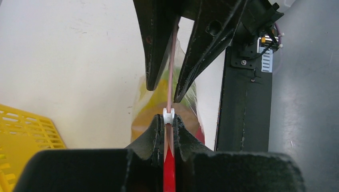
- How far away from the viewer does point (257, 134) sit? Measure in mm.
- Point (257, 134) sits about 450 mm away.
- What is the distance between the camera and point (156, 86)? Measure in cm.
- Maybe 17.0 cm.
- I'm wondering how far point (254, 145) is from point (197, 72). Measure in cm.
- Just about 37.5 cm.
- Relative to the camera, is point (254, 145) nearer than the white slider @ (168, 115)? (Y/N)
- N.
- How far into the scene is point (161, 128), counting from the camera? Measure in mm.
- 111 mm.
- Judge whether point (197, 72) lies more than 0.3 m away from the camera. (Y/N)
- N.
